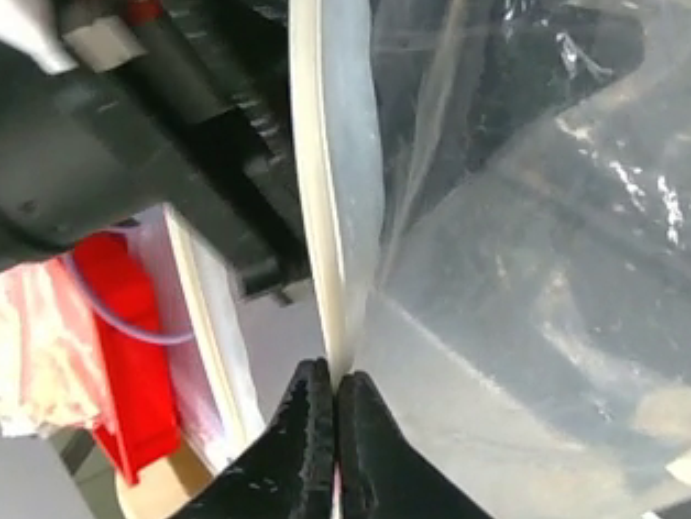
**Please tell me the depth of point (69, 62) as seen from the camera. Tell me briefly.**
Close to 5.2 inches.

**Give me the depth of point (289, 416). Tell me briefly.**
About 4.5 inches from the camera.

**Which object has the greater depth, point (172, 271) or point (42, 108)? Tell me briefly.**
Point (172, 271), by depth.

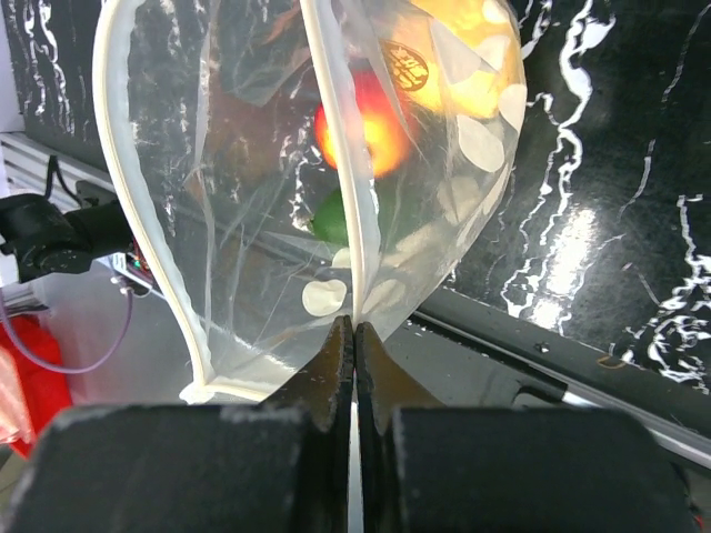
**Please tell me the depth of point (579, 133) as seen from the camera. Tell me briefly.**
Close to 11.2 inches.

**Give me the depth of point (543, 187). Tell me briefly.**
About 12.0 inches from the camera.

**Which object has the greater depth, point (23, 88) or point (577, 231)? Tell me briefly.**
Point (23, 88), by depth.

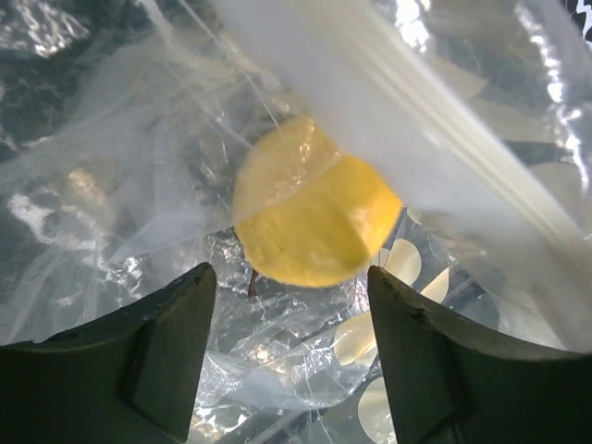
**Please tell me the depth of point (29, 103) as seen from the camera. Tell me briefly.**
Close to 5.9 inches.

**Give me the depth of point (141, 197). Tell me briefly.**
About 7.0 inches from the camera.

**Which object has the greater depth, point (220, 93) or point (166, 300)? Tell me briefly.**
Point (220, 93), by depth.

